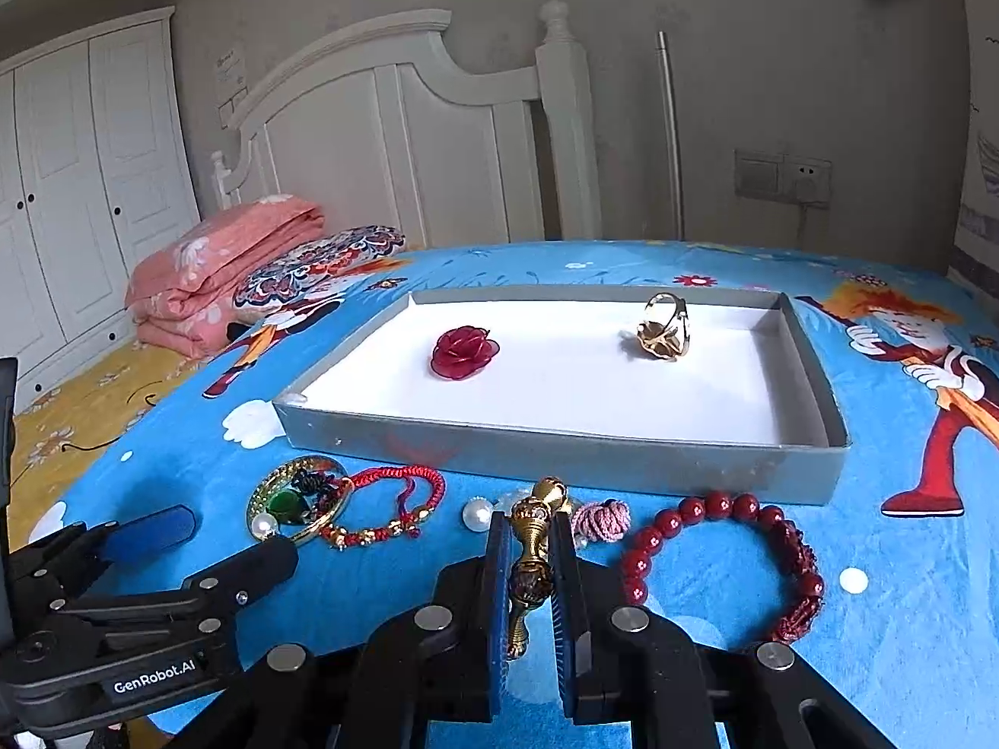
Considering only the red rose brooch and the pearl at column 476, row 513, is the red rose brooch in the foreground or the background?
the background
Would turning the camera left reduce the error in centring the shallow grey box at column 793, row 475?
no
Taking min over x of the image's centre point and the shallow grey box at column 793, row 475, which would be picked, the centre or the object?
the centre
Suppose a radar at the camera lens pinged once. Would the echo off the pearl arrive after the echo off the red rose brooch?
no
